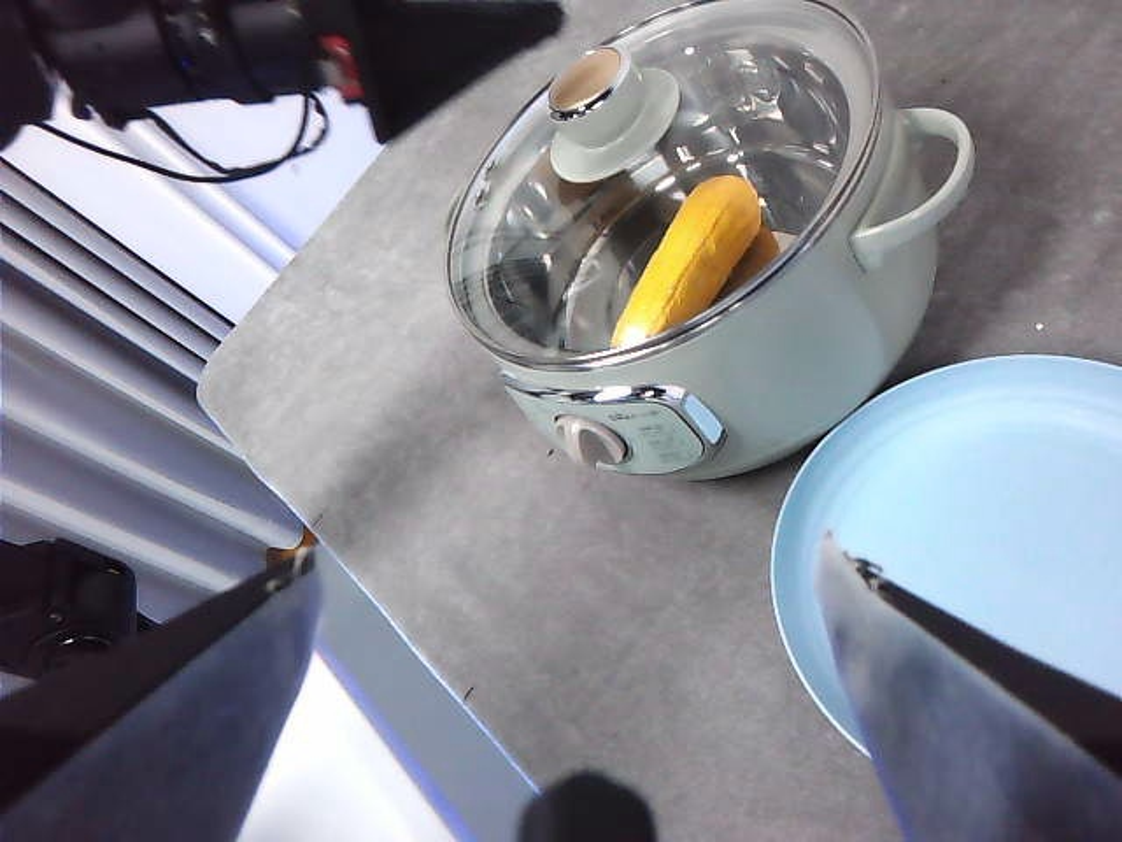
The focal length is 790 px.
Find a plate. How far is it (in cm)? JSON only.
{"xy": [982, 509], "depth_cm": 36.2}
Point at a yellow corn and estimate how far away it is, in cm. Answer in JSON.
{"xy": [688, 262], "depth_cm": 42.6}
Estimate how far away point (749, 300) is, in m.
0.333
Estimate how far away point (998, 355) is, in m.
0.403
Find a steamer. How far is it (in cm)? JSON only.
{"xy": [772, 369], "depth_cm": 36.1}
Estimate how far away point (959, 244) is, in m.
0.448
